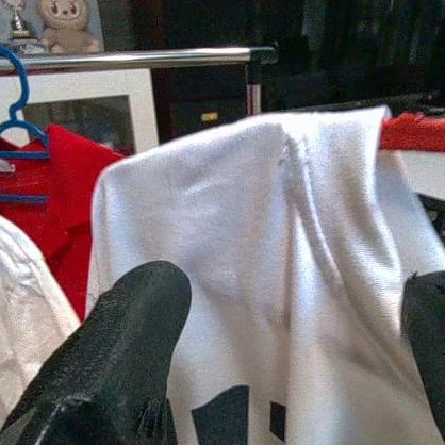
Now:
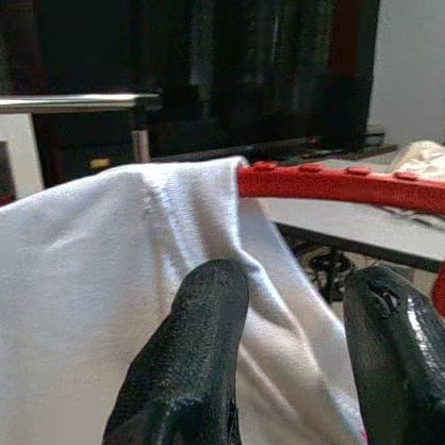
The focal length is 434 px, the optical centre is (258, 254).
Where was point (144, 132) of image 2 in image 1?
[257, 86]
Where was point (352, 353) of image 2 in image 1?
on the gripper
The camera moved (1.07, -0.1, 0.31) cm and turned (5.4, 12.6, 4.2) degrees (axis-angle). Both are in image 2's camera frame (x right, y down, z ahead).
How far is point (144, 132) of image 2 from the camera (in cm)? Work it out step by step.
Same point in image 1: (257, 86)
Lens distortion: small
Corrected for the turn = (257, 86) rotated by (-5.4, -12.6, -4.2) degrees = (151, 132)
Shift in x = 151 - 144 = 7 px, too small to triangulate
Depth ≈ 68.4 cm
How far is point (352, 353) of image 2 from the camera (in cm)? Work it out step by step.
Same point in image 1: it moves with the camera, so can't triangulate
Depth ≈ 8.5 cm
